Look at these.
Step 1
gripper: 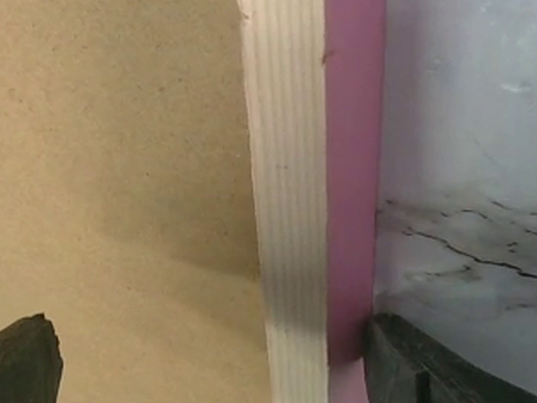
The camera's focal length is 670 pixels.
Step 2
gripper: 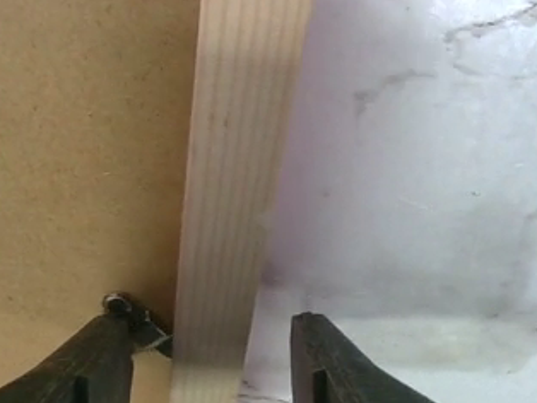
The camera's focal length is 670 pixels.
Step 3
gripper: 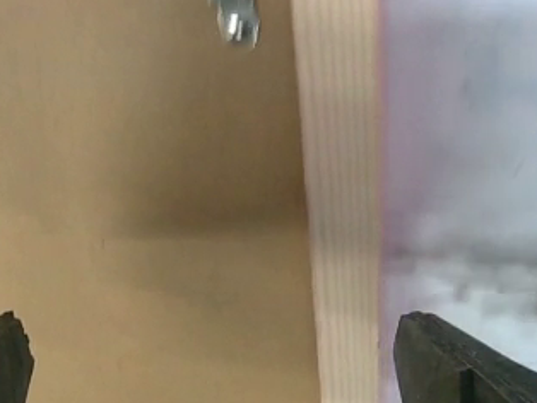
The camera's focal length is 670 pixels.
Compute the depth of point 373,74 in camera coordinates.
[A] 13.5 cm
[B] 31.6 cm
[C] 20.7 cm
A
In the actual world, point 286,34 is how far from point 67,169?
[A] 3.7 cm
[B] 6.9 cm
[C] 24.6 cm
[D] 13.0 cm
B
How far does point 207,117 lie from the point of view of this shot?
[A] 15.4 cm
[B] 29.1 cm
A
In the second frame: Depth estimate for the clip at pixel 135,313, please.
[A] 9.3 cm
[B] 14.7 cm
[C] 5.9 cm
B
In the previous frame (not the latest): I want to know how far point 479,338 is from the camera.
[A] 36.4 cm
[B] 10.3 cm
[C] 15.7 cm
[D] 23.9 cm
C
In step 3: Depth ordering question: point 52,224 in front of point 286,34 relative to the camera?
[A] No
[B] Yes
A
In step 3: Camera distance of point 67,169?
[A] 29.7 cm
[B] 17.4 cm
B
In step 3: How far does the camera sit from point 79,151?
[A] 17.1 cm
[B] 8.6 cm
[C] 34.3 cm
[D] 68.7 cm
A
